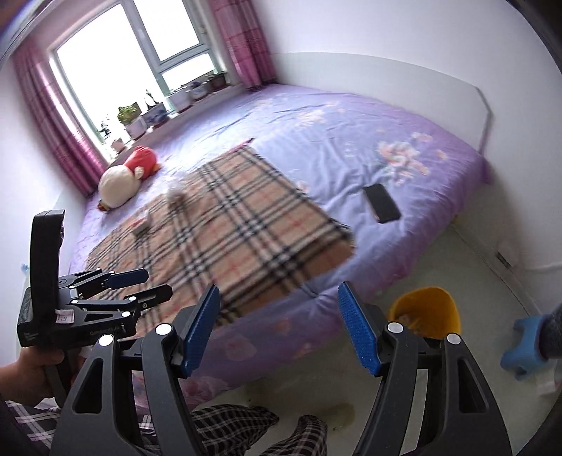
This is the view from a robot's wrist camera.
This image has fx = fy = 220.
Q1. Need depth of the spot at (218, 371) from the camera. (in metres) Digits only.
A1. 0.436

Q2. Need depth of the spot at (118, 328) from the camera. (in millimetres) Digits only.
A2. 115

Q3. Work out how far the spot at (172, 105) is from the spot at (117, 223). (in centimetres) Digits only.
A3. 123.0

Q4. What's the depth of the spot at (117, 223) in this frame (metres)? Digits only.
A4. 1.002

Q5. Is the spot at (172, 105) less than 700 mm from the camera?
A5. no

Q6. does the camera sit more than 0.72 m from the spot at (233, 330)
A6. no

